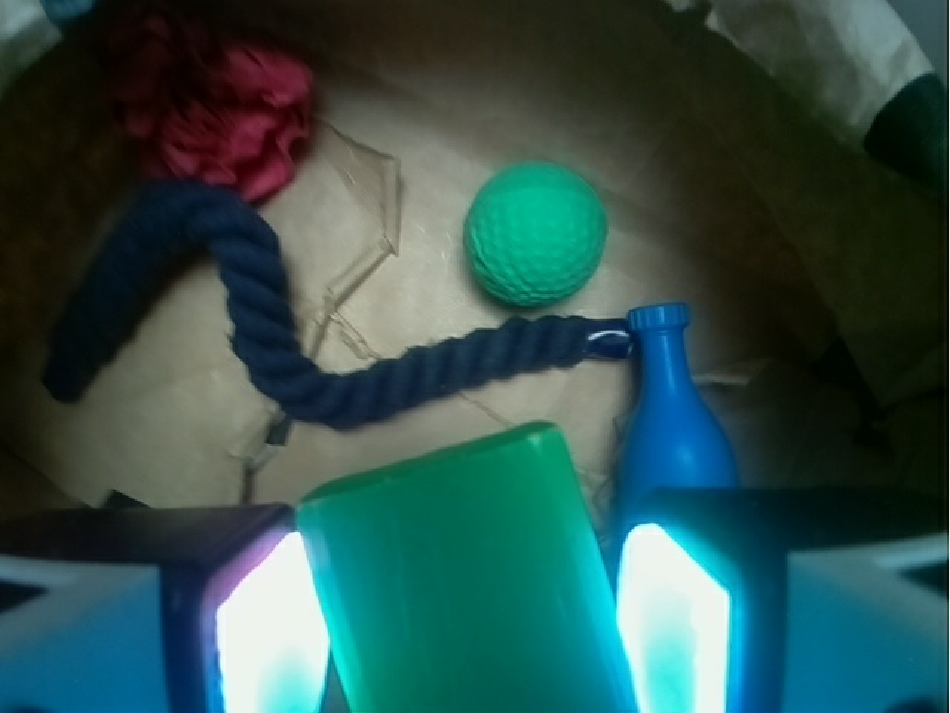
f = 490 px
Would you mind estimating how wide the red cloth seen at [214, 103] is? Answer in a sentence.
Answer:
To grasp the red cloth seen at [214, 103], the gripper must open about 39 millimeters.
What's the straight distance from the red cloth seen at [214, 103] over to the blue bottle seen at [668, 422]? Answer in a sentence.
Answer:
The Euclidean distance from the red cloth seen at [214, 103] to the blue bottle seen at [668, 422] measures 154 millimeters.
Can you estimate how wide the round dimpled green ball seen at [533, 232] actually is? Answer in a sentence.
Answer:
The real-world width of the round dimpled green ball seen at [533, 232] is close to 40 millimeters.
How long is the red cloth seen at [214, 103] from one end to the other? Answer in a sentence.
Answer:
The overall length of the red cloth seen at [214, 103] works out to 60 millimeters.
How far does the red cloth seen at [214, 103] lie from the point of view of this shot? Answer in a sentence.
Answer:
The red cloth seen at [214, 103] is at a depth of 129 millimeters.
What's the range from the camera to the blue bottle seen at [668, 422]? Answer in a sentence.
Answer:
The blue bottle seen at [668, 422] has a depth from the camera of 137 millimeters.
